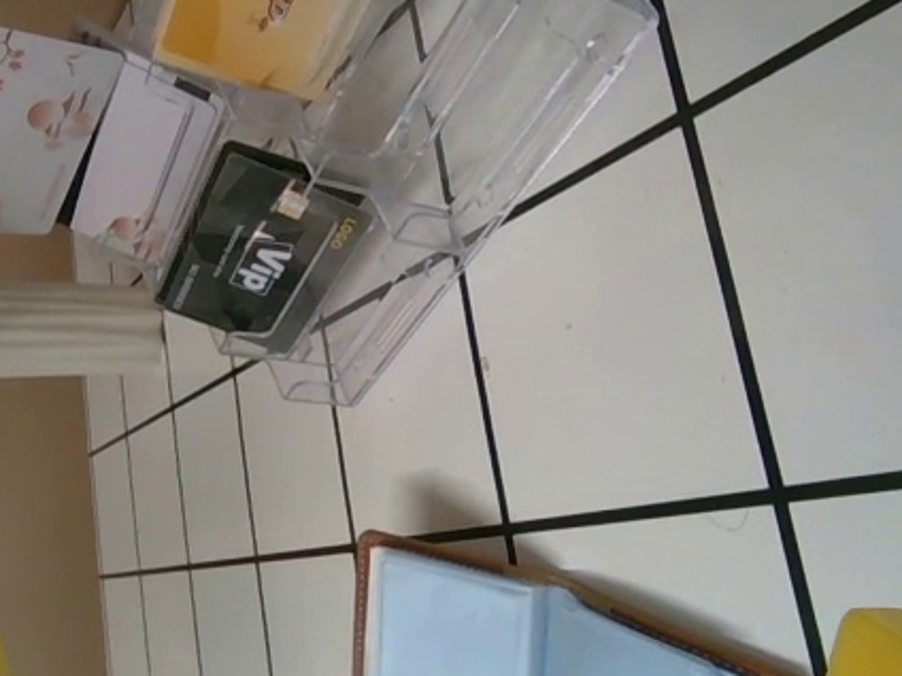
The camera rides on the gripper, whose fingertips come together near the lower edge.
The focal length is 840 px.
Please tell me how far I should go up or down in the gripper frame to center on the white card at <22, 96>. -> 2.4 cm up
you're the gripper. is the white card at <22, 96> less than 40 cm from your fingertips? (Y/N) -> Y
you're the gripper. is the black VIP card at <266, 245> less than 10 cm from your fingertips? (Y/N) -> N
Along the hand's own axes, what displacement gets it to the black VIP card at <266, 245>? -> 5.1 cm left, 3.1 cm down, 22.5 cm forward
